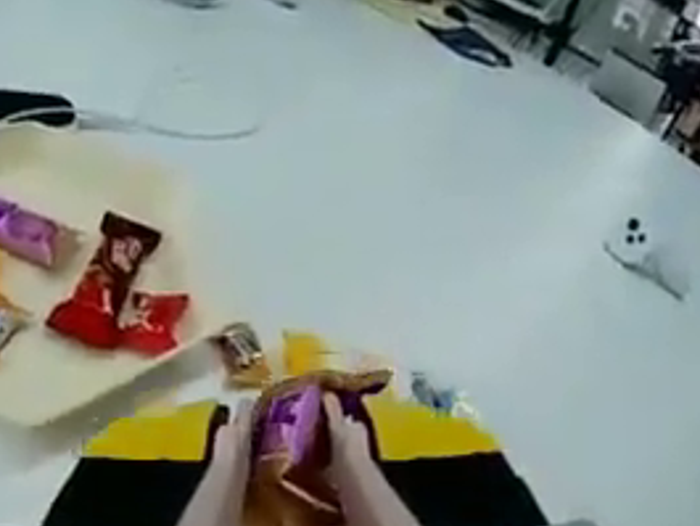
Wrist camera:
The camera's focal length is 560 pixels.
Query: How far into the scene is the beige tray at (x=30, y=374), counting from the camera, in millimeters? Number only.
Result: 226
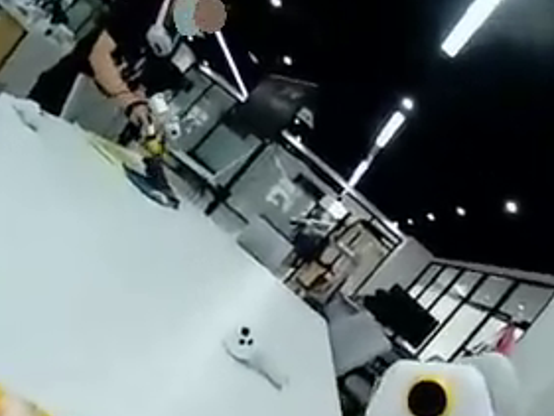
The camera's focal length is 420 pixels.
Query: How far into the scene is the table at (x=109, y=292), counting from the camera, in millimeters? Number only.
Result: 536
